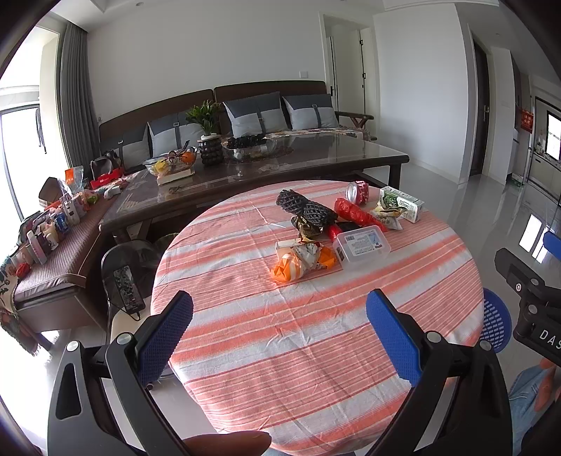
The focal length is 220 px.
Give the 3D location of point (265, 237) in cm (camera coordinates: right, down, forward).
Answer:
(-2.9, 0.6, 44.8)

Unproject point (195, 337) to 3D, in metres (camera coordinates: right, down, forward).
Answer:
(-0.117, 0.143, 0.259)

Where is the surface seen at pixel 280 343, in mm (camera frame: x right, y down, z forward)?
(1, 138, 249)

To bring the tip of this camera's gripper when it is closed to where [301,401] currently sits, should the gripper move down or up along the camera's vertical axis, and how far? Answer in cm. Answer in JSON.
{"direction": "down", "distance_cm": 14.6}

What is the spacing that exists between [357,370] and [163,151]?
2.088 m

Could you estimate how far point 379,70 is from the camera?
2201 millimetres

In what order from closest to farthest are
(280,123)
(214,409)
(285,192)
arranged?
(214,409) → (285,192) → (280,123)

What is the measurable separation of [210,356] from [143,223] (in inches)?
37.21

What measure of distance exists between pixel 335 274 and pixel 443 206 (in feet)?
5.763

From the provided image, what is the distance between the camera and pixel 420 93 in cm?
181.5

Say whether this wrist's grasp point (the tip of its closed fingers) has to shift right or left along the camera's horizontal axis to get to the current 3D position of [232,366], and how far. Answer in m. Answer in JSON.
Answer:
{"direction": "left", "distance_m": 0.058}

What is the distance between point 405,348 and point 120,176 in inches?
78.33

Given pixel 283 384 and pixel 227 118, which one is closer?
pixel 283 384

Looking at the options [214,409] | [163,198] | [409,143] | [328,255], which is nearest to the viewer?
[214,409]

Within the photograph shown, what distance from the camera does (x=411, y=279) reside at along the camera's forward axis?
0.313 meters

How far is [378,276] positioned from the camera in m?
0.328

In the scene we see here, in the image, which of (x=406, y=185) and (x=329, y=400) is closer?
(x=329, y=400)

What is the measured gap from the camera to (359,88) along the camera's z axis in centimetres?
265.3

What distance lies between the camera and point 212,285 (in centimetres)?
34.5

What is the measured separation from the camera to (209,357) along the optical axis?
234 millimetres

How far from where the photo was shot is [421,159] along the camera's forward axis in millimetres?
2274

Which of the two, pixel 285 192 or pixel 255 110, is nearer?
pixel 285 192

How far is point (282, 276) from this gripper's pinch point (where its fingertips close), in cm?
19.7

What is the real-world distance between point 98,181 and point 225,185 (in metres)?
1.473

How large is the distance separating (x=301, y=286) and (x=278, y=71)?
250.4cm

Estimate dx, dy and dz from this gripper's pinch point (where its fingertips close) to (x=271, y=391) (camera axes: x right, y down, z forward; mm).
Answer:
(-9, 141, 64)

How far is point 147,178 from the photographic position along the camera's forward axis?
894 millimetres
